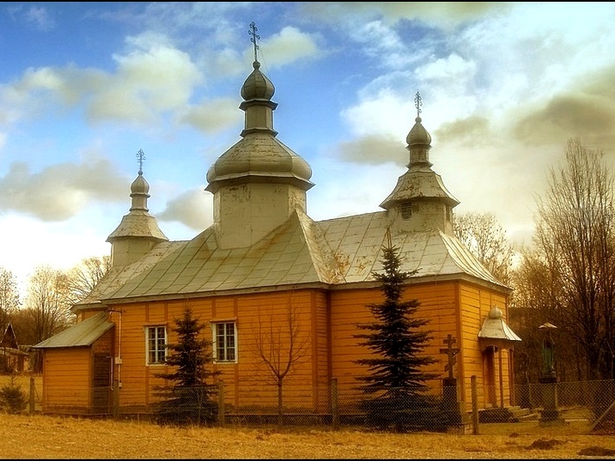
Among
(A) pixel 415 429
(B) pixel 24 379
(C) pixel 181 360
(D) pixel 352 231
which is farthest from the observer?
(B) pixel 24 379

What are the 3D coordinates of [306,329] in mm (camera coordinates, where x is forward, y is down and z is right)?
(23891, 3051, -40)

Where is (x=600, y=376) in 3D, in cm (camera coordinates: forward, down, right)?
(2569, 486, 976)

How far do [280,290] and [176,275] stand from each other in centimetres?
487

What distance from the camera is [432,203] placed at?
84.9 feet

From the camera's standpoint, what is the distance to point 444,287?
23.0m

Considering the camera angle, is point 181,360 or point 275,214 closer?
point 181,360

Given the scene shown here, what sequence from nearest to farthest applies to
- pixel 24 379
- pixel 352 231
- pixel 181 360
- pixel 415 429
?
pixel 415 429, pixel 181 360, pixel 352 231, pixel 24 379

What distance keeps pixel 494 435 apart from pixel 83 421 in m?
11.0

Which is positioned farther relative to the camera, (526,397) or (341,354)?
(526,397)

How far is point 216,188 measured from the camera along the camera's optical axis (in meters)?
29.0

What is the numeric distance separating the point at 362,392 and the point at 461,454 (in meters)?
9.69

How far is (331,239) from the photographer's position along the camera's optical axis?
89.1ft

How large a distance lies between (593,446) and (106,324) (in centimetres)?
1873

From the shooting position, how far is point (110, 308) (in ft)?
91.8

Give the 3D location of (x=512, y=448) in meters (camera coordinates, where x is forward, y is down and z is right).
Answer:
(14.85, 4.19, 3.94)

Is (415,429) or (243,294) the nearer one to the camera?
(415,429)

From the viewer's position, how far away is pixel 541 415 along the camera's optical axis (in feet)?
70.5

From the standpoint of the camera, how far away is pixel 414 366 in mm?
20222

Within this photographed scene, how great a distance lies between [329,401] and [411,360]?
4.71 meters

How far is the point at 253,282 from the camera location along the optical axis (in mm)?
25195

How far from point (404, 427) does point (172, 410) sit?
22.3ft

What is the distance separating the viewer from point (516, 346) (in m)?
39.0
